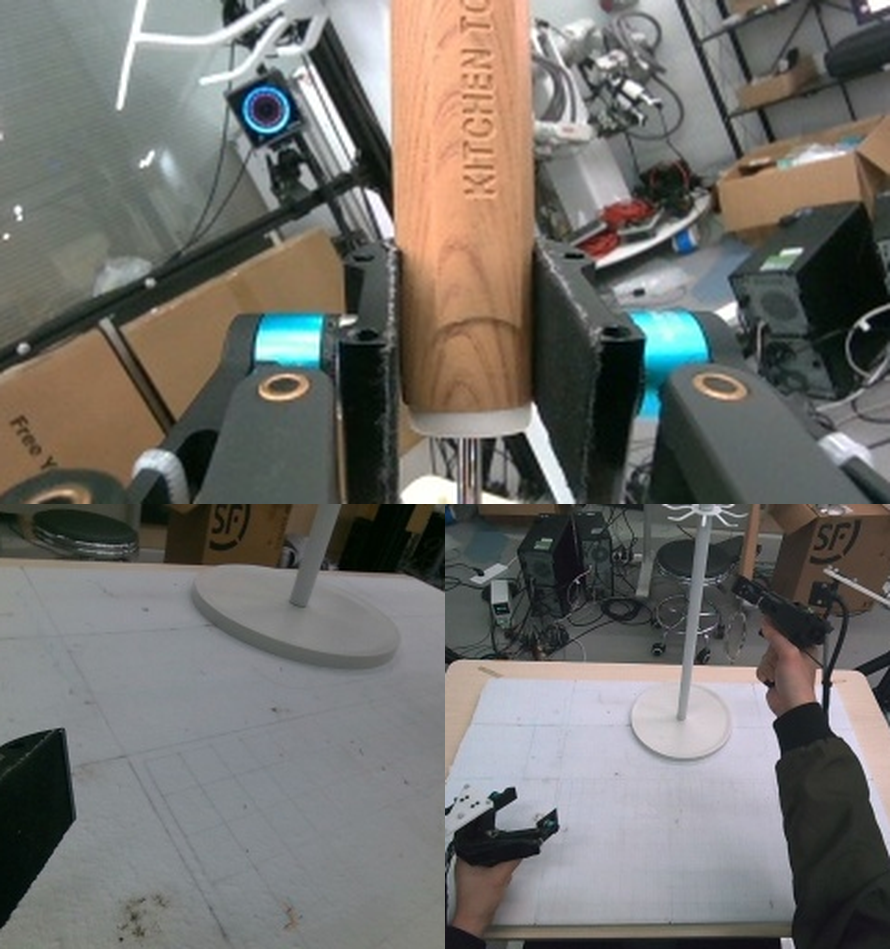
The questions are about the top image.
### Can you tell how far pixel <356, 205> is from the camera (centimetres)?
146.9 centimetres.

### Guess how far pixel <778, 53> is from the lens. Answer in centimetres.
263.2 centimetres.

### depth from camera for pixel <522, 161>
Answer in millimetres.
101 millimetres.

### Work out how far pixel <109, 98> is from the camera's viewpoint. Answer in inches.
99.1 inches.

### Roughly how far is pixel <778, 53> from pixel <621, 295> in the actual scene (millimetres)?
1216 millimetres.

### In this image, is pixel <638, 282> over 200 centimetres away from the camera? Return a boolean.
True

